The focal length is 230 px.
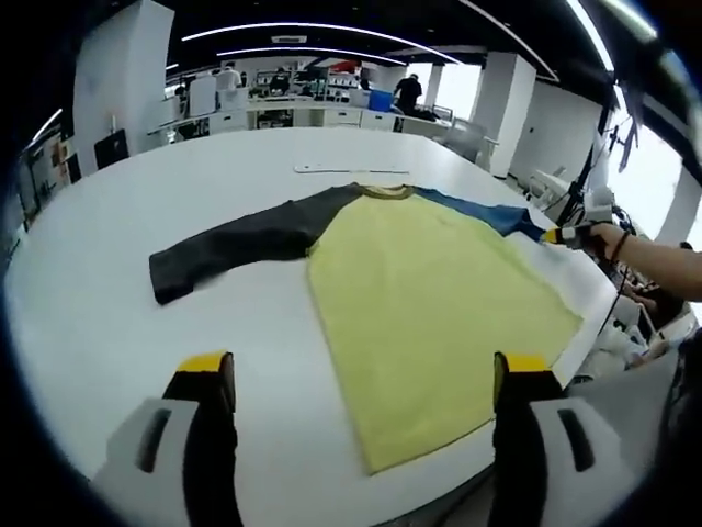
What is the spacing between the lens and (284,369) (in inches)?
6.96

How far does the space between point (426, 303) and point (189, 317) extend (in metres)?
0.263

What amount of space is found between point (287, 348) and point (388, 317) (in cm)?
10.5

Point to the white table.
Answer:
(121,329)

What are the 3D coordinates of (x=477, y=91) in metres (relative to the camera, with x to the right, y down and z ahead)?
(2.547, -3.652, 3.617)

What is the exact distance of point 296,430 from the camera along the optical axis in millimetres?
138

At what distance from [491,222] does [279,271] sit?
0.416m

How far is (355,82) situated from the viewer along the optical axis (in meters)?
4.532

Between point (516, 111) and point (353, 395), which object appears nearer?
point (353, 395)

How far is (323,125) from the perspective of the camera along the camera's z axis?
6.823 feet

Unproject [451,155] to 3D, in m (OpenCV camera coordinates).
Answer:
(0.390, -0.448, 0.884)

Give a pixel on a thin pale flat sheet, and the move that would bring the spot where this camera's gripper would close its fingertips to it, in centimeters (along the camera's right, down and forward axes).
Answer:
(351, 169), offset (-2.1, -26.5, 40.7)

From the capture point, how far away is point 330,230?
326 mm

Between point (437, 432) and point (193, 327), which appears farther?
point (193, 327)

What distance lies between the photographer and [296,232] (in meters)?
0.289

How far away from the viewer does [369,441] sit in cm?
13.8

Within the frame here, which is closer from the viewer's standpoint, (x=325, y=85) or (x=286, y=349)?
(x=286, y=349)

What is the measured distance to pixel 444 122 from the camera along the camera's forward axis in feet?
8.821

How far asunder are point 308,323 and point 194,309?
131 millimetres
